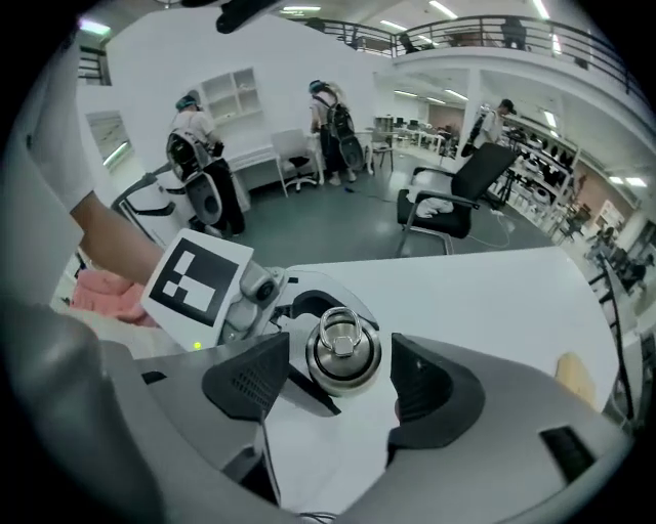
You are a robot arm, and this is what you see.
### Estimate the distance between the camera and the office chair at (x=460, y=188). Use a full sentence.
From where the picture was taken, the office chair at (x=460, y=188) is about 0.89 m away.

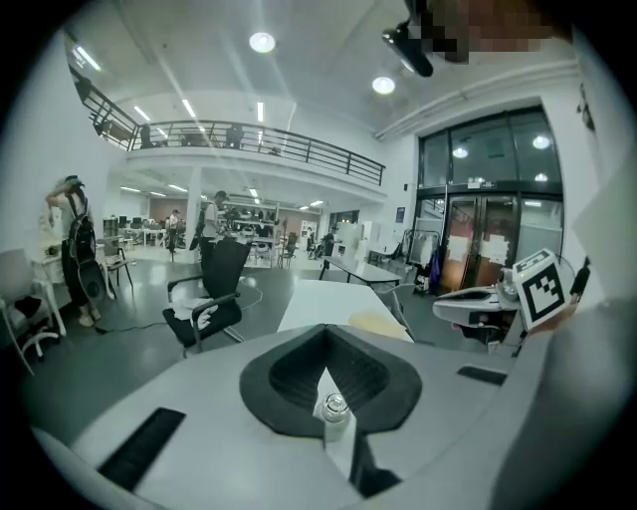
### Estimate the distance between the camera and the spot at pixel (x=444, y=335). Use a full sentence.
From where the picture was taken, the spot at pixel (x=444, y=335) is about 1.92 m away.

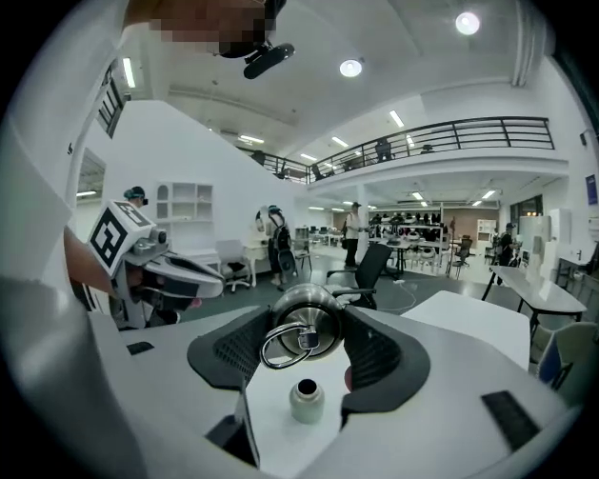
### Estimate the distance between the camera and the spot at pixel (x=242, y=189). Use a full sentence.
From where the picture was taken, the spot at pixel (x=242, y=189) is about 2.86 m away.

